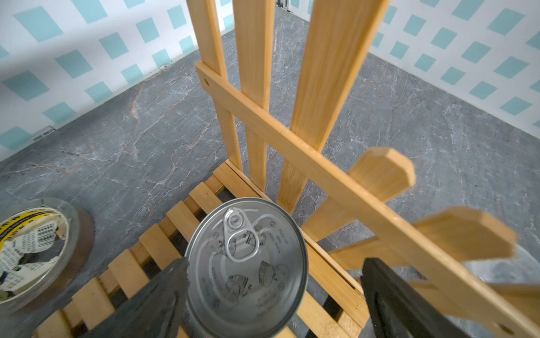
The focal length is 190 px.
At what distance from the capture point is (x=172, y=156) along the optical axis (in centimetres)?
26.0

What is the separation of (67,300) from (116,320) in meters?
0.202

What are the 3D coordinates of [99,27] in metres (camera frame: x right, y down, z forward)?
(-0.257, -0.189, 0.279)

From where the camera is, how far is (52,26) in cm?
24.3

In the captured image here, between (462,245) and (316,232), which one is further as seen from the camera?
(316,232)

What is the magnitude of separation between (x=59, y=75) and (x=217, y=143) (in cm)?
24.6

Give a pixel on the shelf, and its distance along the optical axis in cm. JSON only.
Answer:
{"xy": [125, 271], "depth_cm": 17.9}

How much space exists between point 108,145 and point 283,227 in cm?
28.0

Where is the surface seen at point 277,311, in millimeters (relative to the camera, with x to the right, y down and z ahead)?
(3, 77, 105)

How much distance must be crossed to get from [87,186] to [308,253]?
0.276 metres

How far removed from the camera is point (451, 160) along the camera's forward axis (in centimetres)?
28.5

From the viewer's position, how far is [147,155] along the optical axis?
0.847 feet

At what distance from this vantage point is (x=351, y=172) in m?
0.094

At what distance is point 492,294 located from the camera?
0.250ft

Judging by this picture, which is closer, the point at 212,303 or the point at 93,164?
the point at 212,303

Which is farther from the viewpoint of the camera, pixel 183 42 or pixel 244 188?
pixel 183 42

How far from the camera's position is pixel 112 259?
0.199 meters

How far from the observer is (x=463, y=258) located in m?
0.078
